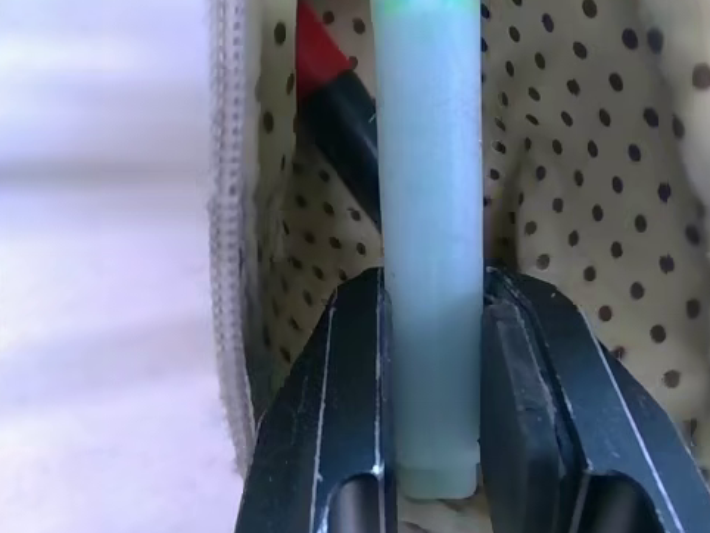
the spot at pixel (606, 190) observed depth ... 0.095 m
viewer distance to the spot at pixel (597, 136) ... 0.100 m
the spot at pixel (541, 270) range from camera ... 0.110 m
estimated depth of the spot at pixel (391, 308) ... 0.084 m
